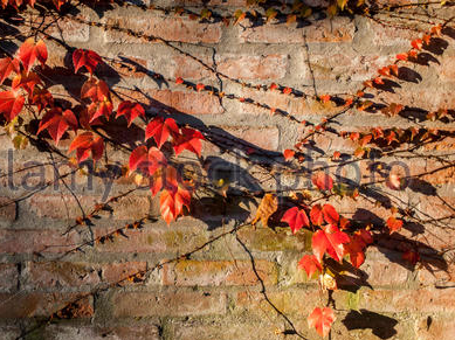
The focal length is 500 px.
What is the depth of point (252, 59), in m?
1.00
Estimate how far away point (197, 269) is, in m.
1.03
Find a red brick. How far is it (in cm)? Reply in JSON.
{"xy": [27, 305], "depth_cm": 102.2}
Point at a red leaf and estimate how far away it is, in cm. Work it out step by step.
Position in the image: (57, 123)
Endpoints: (36, 132), (75, 117)
Size in pixels = sqrt((75 - 36)^2 + (132 - 117)^2) = 42 px
Actual size: about 8.2 cm
Depth = focal length * actual size / size in pixels = 500 * 8.2 / 42 = 97.6 cm
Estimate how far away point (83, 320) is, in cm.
103.0
